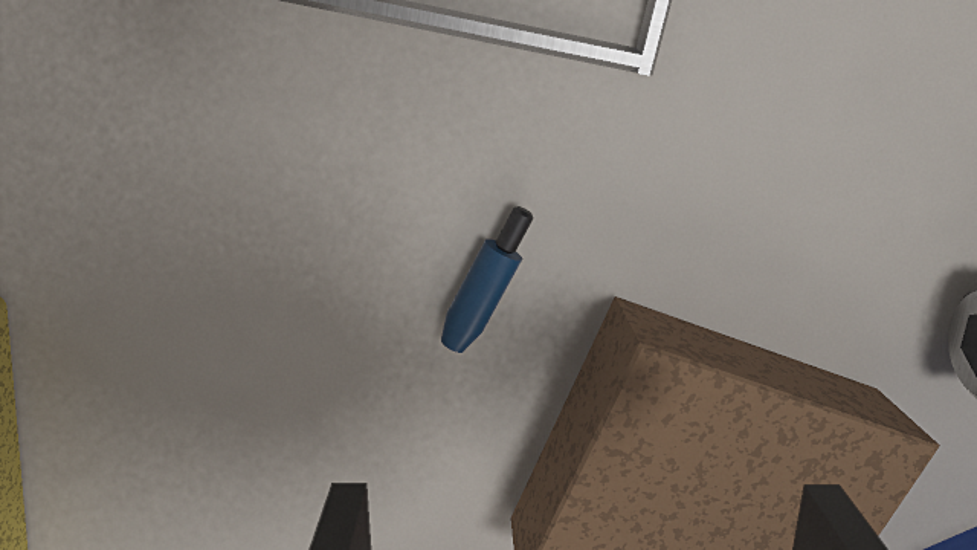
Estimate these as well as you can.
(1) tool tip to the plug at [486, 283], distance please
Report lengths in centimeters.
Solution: Roughly 7.0 centimeters.
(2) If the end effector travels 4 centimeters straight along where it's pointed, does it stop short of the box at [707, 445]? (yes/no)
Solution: Yes.
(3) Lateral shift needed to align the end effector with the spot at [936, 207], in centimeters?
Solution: 9.7 centimeters to the right.
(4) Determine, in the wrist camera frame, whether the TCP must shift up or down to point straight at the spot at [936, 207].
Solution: Up.
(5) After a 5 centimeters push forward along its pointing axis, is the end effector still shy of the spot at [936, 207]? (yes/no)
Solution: Yes.
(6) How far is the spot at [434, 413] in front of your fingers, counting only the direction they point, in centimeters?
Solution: Roughly 7.7 centimeters.
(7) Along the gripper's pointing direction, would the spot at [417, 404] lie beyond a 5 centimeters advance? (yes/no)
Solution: Yes.
